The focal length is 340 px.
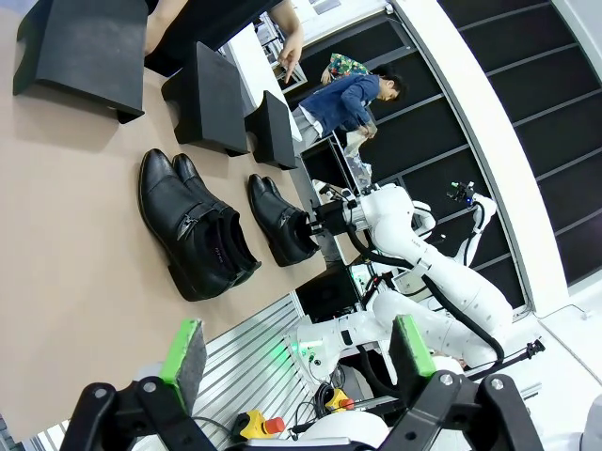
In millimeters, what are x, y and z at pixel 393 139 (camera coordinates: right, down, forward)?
(1410, -1384, 4914)

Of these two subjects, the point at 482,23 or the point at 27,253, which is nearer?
the point at 27,253

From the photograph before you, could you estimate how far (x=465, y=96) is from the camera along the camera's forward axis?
4.220m

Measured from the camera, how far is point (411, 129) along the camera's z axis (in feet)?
15.768

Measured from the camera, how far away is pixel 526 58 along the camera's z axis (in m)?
3.721

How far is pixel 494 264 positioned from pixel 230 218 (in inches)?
191.44

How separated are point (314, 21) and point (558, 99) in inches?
156.64

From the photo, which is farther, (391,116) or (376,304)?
(391,116)

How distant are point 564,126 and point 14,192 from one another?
5497 millimetres

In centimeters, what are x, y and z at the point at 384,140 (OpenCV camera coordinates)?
(127.3, -137.6, 496.5)

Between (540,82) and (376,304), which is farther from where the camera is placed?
(540,82)

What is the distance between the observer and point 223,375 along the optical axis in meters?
0.732

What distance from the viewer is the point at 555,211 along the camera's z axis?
3.870 m

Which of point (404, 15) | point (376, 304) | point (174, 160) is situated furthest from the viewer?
point (404, 15)

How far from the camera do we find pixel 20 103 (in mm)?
325

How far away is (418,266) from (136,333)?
0.609 metres

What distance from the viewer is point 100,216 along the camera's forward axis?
16.64 inches

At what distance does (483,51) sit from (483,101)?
786mm

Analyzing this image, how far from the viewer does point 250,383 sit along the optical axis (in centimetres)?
80.7

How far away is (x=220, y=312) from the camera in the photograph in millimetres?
599

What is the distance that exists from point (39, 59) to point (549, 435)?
11.201 ft

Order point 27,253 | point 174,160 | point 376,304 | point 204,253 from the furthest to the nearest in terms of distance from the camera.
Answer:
point 376,304, point 174,160, point 204,253, point 27,253

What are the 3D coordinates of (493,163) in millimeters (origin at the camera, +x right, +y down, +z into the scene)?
(2679, -943, 4160)
